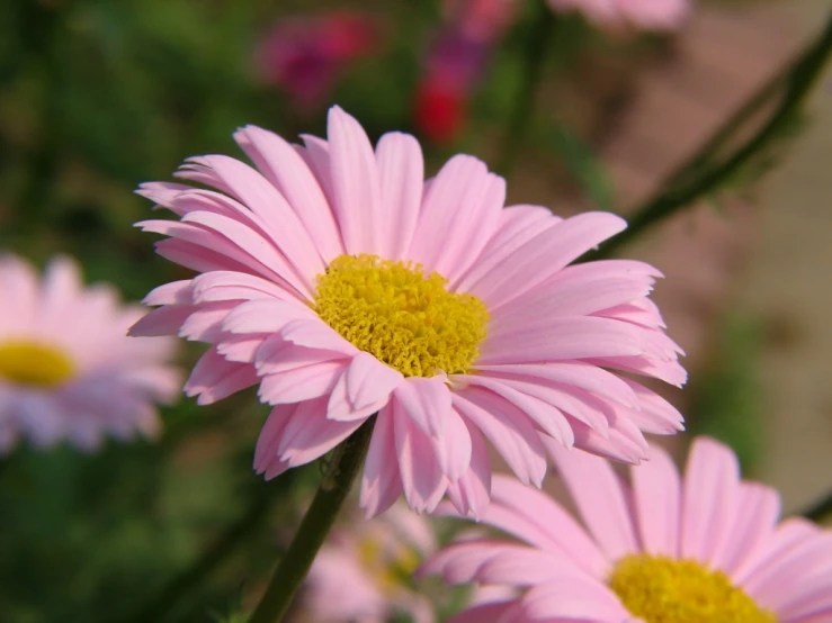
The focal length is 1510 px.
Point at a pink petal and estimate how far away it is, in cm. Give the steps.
Location: (561, 342)
Edge pixels: (482, 346), (642, 335)
Size in the image = √((642 − 482)² + (346 − 335)²) = 160 px
Actual size ≈ 1.7 cm
Depth = focal length × actual size ÷ size in the image = 1510 × 1.7 ÷ 160 = 16.0 cm
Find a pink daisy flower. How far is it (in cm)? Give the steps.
Location: (406, 314)
Edge pixels: (141, 224), (677, 413)
Size in the image = √((677 − 141)² + (413 − 224)²) = 568 px
Actual size ≈ 6.2 cm
Depth = focal length × actual size ÷ size in the image = 1510 × 6.2 ÷ 568 = 16.5 cm
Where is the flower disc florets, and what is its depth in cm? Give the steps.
Location: (401, 315)
Edge pixels: (318, 279), (477, 346)
Size in the image = √((477 − 318)² + (346 − 279)²) = 173 px
Actual size ≈ 2.0 cm
Depth = focal length × actual size ÷ size in the image = 1510 × 2.0 ÷ 173 = 17.5 cm
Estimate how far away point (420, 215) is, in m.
0.187
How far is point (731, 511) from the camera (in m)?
0.195
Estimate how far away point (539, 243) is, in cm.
17.4
